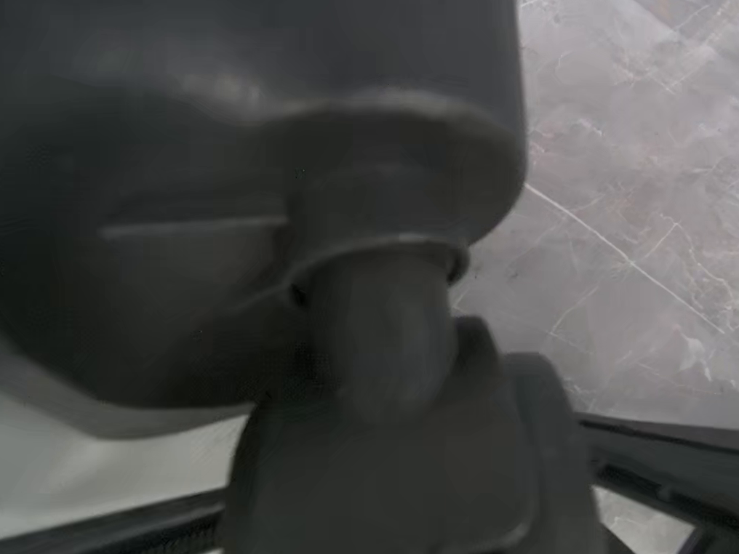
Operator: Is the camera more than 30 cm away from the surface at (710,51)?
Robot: Yes
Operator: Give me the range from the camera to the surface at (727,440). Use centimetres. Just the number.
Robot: 10.2
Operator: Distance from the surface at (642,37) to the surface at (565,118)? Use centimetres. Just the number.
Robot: 10.8
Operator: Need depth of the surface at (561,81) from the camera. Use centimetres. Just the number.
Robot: 33.5
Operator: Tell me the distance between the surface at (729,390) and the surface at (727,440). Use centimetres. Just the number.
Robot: 22.0
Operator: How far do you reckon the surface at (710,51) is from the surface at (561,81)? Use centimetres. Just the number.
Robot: 14.4
